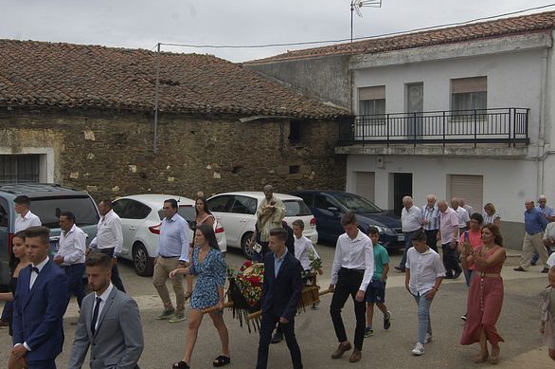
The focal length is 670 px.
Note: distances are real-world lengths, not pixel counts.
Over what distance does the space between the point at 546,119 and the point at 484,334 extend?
11.4 metres

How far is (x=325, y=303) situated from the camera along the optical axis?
1057cm

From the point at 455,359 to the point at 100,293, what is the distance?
15.7 ft

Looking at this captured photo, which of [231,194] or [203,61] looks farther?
[203,61]

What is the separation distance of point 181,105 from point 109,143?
2.24 meters

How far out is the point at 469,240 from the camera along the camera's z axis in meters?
9.20

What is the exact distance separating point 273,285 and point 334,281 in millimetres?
1373

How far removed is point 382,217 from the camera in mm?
16476

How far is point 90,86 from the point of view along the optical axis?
17.3 m

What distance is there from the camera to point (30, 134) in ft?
50.8

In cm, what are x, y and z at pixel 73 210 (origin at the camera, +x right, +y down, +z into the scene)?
(-333, 42, 1087)

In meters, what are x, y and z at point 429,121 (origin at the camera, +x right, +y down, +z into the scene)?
(4.46, -1.84, 19.89)

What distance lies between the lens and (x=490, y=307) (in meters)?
7.51

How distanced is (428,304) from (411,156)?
41.5ft

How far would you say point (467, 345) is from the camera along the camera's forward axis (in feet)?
26.6

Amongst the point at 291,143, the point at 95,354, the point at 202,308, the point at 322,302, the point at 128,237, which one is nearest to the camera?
the point at 95,354

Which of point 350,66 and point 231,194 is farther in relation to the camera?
point 350,66

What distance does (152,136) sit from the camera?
17.5m

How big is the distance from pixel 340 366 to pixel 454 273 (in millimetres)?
6686

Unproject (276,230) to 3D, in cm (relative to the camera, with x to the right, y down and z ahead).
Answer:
(-2, 45, 648)

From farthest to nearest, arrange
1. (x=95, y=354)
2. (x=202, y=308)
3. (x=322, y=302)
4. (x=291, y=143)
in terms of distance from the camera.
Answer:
(x=291, y=143)
(x=322, y=302)
(x=202, y=308)
(x=95, y=354)

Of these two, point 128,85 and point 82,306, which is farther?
point 128,85

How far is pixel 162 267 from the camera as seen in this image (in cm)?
902
